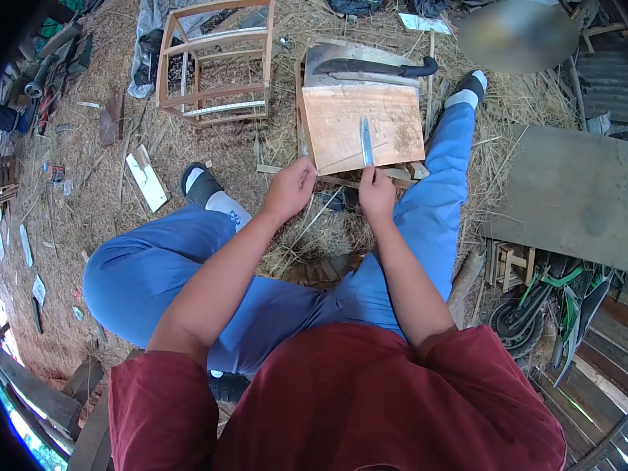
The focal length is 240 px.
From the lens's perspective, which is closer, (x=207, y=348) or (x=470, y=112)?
(x=207, y=348)

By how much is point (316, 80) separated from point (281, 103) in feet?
0.781

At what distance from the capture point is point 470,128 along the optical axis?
1.942 ft

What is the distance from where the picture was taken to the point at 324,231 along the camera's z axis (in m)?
0.754

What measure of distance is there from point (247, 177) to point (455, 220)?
0.581 metres

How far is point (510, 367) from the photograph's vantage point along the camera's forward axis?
188mm

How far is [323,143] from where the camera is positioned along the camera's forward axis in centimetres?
46.4

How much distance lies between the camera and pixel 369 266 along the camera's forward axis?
47.0 cm

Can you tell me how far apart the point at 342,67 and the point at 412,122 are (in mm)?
213

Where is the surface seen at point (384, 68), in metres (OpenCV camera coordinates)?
(0.167, -0.423, 0.481)

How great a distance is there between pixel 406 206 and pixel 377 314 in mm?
260

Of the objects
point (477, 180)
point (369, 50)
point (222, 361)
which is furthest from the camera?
point (477, 180)

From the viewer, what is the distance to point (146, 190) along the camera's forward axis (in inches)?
24.85

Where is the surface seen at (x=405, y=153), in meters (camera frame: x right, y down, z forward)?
(0.213, -0.195, 0.517)

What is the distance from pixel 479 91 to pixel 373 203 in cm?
74.1

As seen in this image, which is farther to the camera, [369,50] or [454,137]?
[454,137]

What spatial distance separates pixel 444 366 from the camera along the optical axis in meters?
0.254

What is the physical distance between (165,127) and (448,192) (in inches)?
33.18

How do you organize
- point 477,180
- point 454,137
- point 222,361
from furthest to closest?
point 477,180 → point 454,137 → point 222,361

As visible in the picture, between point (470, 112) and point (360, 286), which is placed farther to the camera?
point (470, 112)

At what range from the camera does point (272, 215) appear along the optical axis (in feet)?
1.339

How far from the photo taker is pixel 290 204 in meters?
0.423

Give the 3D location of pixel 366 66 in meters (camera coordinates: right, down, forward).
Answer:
(0.116, -0.409, 0.465)
